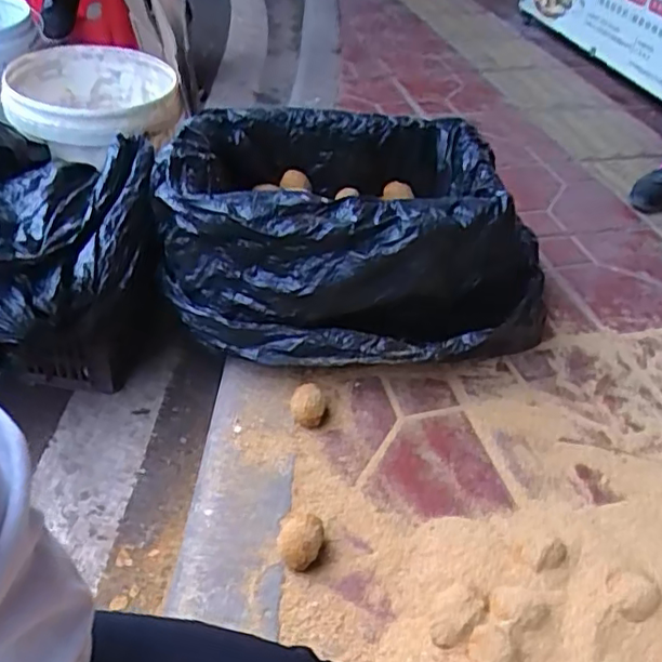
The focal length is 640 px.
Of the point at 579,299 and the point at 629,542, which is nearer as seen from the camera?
the point at 629,542

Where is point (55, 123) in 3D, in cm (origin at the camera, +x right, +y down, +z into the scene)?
(-45.1, -34.0, 105.3)

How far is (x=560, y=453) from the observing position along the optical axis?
915 millimetres

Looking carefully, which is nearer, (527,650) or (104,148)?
(527,650)

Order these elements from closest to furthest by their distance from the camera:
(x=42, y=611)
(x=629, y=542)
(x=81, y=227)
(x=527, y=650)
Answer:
1. (x=42, y=611)
2. (x=527, y=650)
3. (x=629, y=542)
4. (x=81, y=227)

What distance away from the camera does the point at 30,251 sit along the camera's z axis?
875 mm

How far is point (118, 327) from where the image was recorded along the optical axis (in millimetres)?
1083

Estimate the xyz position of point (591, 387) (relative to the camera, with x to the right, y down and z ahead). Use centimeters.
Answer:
(41.8, 9.1, 103.0)

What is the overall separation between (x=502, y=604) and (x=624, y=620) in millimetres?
137

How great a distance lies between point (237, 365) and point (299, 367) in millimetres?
102

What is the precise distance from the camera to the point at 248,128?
43.06 inches

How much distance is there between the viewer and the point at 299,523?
76.2 cm

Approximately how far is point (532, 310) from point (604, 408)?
20.0cm

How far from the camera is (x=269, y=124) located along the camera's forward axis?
1.116m

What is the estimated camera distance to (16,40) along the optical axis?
137.3cm

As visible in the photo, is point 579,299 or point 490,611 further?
point 579,299

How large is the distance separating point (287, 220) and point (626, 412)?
0.602m

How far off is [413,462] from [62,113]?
2.595 feet

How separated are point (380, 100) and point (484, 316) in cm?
120.3

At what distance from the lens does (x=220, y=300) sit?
37.01 inches

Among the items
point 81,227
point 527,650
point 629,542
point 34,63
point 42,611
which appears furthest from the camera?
point 34,63

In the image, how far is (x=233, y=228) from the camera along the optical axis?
871 millimetres

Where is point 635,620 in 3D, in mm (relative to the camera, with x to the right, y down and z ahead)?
(329, 313, 694)
